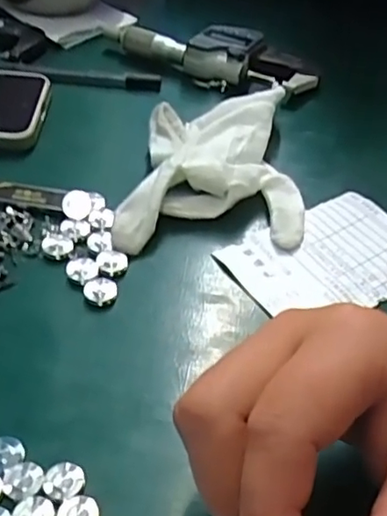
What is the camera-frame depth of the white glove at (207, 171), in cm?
33.5
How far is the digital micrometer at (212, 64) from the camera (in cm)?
41.3
